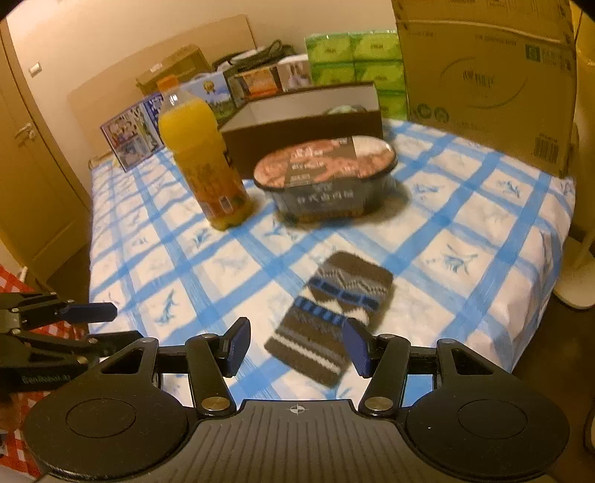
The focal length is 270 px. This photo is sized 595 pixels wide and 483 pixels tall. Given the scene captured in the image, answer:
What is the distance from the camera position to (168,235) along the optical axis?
505mm

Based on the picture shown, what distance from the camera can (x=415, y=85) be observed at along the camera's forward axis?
519mm

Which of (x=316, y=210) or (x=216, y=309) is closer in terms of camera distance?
(x=216, y=309)

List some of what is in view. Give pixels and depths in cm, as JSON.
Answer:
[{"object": "big cardboard carton", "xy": [483, 74], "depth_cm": 35.8}, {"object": "sock", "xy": [334, 319], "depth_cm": 28.2}]

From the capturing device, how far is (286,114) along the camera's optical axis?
0.68 meters

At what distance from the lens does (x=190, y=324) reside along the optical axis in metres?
0.35

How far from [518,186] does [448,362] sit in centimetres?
48.3

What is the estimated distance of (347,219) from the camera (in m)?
0.41

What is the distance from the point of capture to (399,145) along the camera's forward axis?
0.53 meters

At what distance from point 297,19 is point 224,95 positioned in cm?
87.1

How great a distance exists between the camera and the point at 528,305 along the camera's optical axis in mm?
250

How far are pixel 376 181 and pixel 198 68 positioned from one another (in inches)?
61.96

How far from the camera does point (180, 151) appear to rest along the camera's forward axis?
371mm

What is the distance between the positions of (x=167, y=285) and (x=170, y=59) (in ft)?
5.17

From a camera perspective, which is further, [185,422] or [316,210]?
[316,210]

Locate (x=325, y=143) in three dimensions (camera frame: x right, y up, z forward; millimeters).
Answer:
(47, 185, 424)

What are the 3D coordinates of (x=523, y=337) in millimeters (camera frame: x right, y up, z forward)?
(291, -103, 257)

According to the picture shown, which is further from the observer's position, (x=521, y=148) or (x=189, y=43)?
(x=189, y=43)
